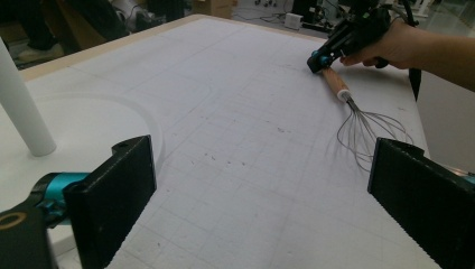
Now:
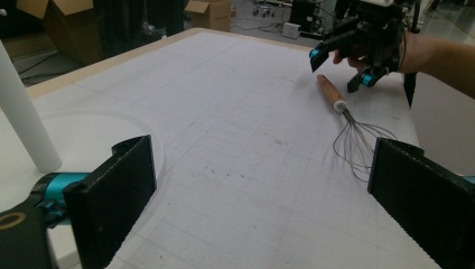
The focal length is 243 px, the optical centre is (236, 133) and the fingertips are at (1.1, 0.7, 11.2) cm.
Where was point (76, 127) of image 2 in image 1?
[72, 110]
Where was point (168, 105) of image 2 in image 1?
[167, 91]
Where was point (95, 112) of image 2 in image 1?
[92, 96]
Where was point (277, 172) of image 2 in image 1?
[279, 160]
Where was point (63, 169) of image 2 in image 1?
[61, 164]
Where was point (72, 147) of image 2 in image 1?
[67, 131]
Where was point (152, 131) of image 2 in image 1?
[151, 117]
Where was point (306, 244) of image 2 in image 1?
[309, 234]
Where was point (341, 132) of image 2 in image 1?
[345, 121]
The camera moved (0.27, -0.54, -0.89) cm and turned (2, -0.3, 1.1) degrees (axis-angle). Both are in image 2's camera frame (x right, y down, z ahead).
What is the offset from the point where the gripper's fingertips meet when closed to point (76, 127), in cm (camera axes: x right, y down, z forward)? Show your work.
Same point in image 1: (72, 110)
Lens distortion: small
Corrected for the turn = (72, 110) rotated by (-2, 0.3, -1.1) degrees = (74, 122)
Shift in y = 122 - 127 = -5 px, too small to triangulate
Estimated depth ~ 27.3 cm
Right of the camera = (x - centre x) * depth / focal length = (76 - 236) * 27.3 / 243 = -18.0 cm
Down from the camera = (y - centre y) * depth / focal length = (127 - 133) * 27.3 / 243 = -0.7 cm
Offset = (right, down, depth) - fingertips = (-18.0, -0.7, 27.3) - (1.1, 0.7, 11.2) = (-19.1, -1.4, 16.1) cm
If I closed now, would that point be between the fingertips? no
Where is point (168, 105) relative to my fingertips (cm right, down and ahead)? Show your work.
Same point in image 1: (167, 91)
Lens distortion: small
Corrected for the turn = (167, 91) rotated by (-2, 0.3, -1.1) degrees = (168, 101)
Shift in y = 101 - 105 = -4 px, too small to triangulate
Estimated depth ~ 35.2 cm
Right of the camera = (x - centre x) * depth / focal length = (168 - 236) * 35.2 / 243 = -9.9 cm
Down from the camera = (y - centre y) * depth / focal length = (105 - 133) * 35.2 / 243 = -4.1 cm
Offset = (right, down, depth) - fingertips = (-9.9, -4.1, 35.2) - (1.1, 0.7, 11.2) = (-11.0, -4.8, 24.0) cm
If I closed now, would that point be between the fingertips? no
